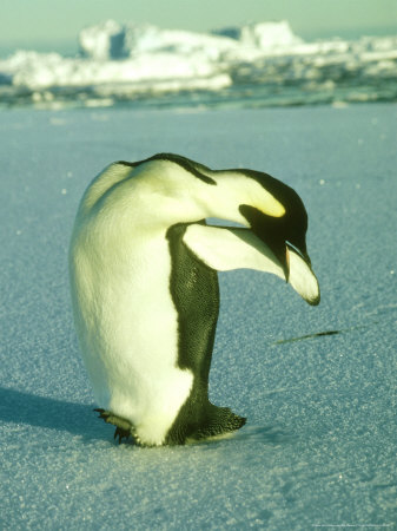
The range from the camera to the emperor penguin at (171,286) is 334.4cm.
